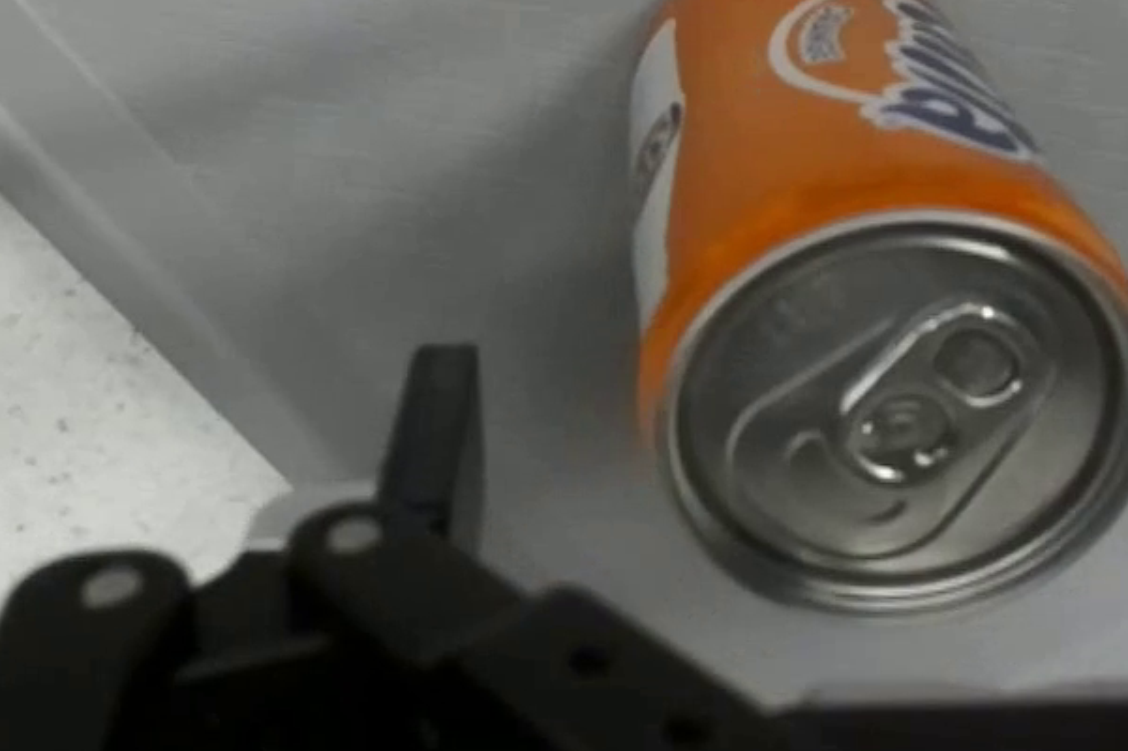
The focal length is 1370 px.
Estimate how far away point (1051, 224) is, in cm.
13.8
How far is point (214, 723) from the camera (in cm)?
10.5
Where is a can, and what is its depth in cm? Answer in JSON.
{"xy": [892, 335], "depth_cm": 14.3}
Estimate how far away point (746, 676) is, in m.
0.30
